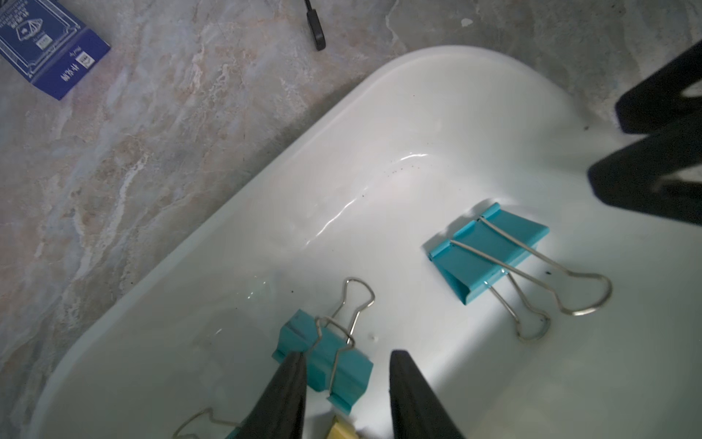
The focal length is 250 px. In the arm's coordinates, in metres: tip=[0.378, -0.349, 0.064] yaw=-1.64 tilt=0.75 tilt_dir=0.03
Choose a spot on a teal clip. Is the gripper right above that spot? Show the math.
Teal clip: pixel (323, 361)
Going straight down, the gripper lands at: (354, 342)
Offset right in the image ≈ -0.016 m
Offset up in the image ≈ -0.007 m
Image right, in the arm's axes = (cos(yaw), sin(yaw)) = (cos(-1.64), sin(-1.64)) = (-0.069, -0.998)
Image up, in the arm's axes = (-sin(yaw), cos(yaw)) = (0.998, -0.069)
Move = offset right × image right + offset up × image up = -0.016 × (-0.069, -0.998) + (-0.007) × (0.998, -0.069) = (-0.006, 0.016) m
New position = tip + move = (0.378, -0.349) + (-0.006, 0.016) = (0.372, -0.333) m
Length of the move = √((-0.006)² + 0.016²) = 0.017 m
Lined up (within 0.02 m)? 0.017 < 0.02, so yes
